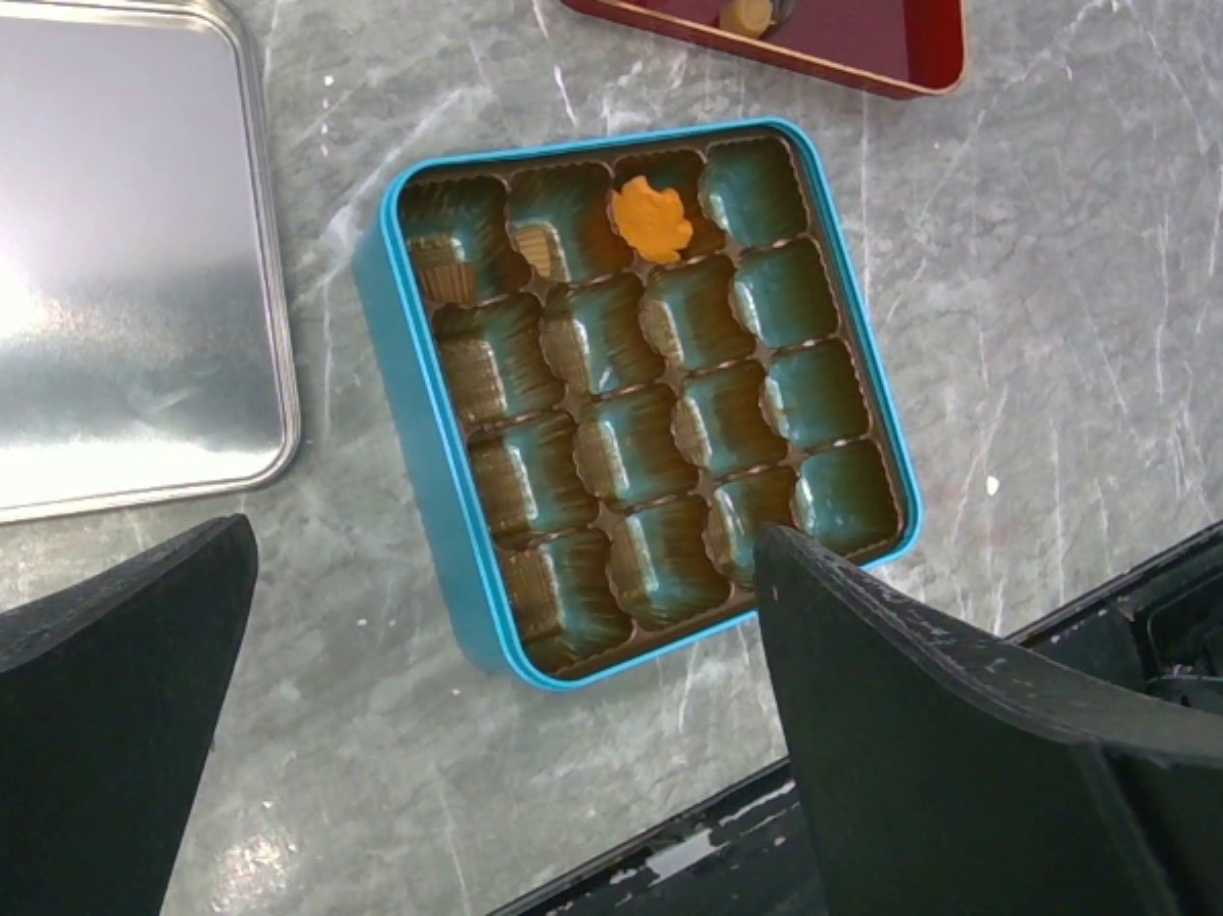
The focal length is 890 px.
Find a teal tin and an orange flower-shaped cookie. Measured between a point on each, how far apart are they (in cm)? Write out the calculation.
Teal tin: pixel (643, 401), depth ≈ 35.2 cm
Orange flower-shaped cookie: pixel (649, 217), depth ≈ 35.0 cm
Offset in the image plane ≈ 7.3 cm
Depth offset = 35.2 − 35.0 = 0.2 cm
Total distance = √(offset in the image plane² + depth offset²) = √(7.3² + 0.2²) = 7.3 cm
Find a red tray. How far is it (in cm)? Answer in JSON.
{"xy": [872, 29], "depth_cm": 45.8}
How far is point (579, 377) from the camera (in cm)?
34.7
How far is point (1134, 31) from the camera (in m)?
0.548
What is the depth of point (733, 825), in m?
0.365
